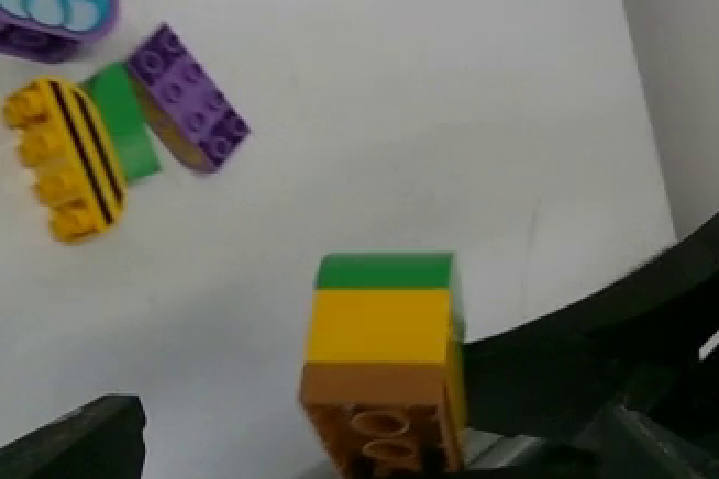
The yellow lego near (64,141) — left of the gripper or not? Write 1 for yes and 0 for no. 1
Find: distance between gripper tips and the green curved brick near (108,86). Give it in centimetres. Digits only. 25.1
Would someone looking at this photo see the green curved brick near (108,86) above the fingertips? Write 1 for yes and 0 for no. 1
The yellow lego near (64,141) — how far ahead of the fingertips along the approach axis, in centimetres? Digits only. 18.0
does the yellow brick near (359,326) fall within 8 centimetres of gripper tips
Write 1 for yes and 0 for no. 1
